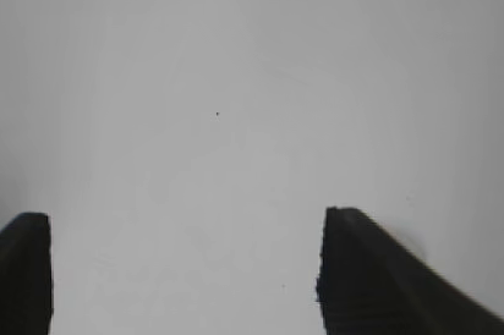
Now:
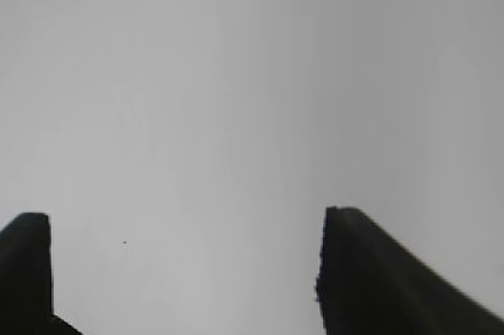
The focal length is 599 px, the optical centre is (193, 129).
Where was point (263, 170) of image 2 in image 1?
out of view
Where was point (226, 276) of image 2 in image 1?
out of view
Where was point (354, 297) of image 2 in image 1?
on the gripper
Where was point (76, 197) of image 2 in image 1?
out of view
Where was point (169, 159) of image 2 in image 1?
out of view
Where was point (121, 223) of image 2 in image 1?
out of view
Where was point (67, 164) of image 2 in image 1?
out of view
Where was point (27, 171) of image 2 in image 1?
out of view
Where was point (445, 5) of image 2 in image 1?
out of view
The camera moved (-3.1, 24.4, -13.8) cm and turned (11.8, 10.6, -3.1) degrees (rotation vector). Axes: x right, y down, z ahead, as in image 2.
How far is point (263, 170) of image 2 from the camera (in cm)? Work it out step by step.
Same point in image 1: out of view, so can't triangulate
Depth ≈ 39.2 cm
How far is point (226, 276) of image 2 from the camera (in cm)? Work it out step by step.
Same point in image 1: out of view, so can't triangulate
Depth ≈ 39.1 cm
